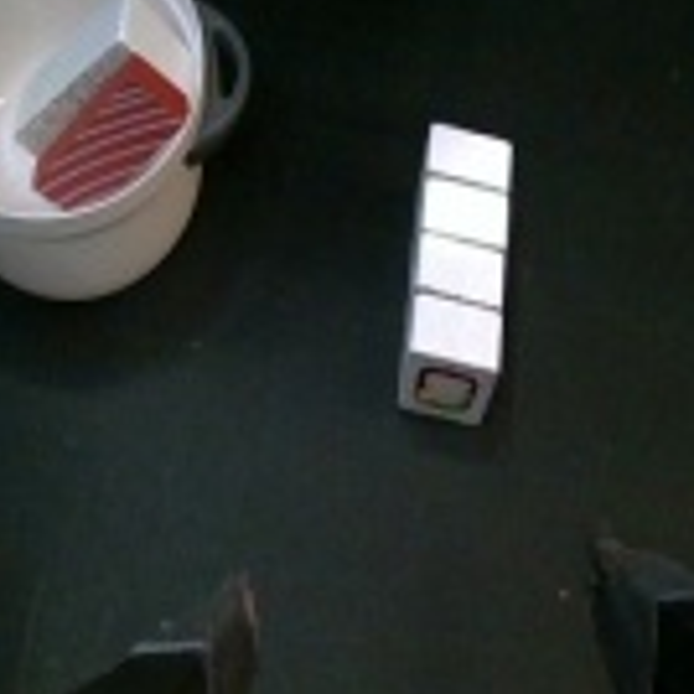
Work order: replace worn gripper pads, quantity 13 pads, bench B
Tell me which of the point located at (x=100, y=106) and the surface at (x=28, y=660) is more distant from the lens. the point located at (x=100, y=106)
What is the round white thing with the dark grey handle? A bucket
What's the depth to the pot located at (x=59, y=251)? roughly 42.8 centimetres
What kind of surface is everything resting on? A dark, plain surface
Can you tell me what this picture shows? A gripper's two fingertips reach over a dark surface where a row of four white blocks sits near a white bucket holding a red-and-white striped item.
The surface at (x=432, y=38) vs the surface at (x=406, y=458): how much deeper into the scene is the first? roughly 11.2 centimetres
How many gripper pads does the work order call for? 13 pads
